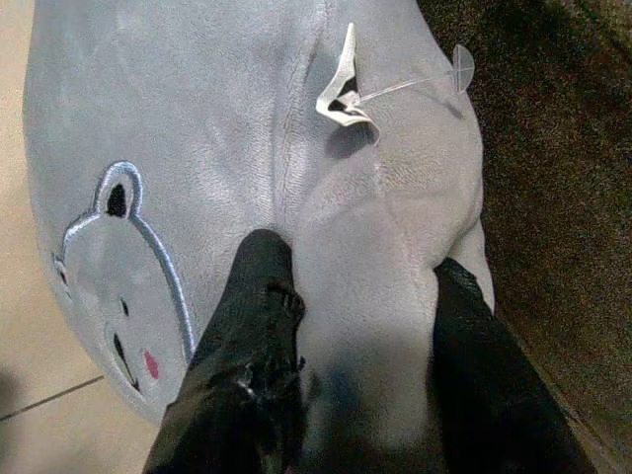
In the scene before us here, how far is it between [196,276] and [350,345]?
56 millimetres

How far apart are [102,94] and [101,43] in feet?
0.051

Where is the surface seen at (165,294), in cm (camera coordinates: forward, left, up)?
(11.3, 4.2, -1.7)

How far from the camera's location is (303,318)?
7.2 cm

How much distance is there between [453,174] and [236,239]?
0.181 ft

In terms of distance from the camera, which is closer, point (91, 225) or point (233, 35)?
point (233, 35)

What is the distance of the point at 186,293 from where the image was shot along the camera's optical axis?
109mm

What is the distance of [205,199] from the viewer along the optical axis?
107 mm

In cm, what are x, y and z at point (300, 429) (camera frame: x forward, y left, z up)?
(6.6, 0.3, -3.2)

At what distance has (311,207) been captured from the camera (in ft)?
0.291

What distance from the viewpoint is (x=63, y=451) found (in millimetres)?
374

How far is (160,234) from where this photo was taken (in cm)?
11.2

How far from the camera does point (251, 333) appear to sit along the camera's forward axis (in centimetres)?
6.3

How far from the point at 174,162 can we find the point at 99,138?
0.116 feet

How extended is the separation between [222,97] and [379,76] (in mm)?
42

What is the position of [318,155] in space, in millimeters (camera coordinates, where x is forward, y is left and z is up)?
(92, 0, 18)

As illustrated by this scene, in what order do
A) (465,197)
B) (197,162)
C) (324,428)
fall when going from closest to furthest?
(324,428), (465,197), (197,162)

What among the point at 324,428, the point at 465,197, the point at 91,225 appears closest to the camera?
the point at 324,428

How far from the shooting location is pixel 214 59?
0.105 metres

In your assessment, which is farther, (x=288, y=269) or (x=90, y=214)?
(x=90, y=214)

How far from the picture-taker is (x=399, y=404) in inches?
2.49

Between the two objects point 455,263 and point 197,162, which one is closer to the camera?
point 455,263

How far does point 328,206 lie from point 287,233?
1.5cm
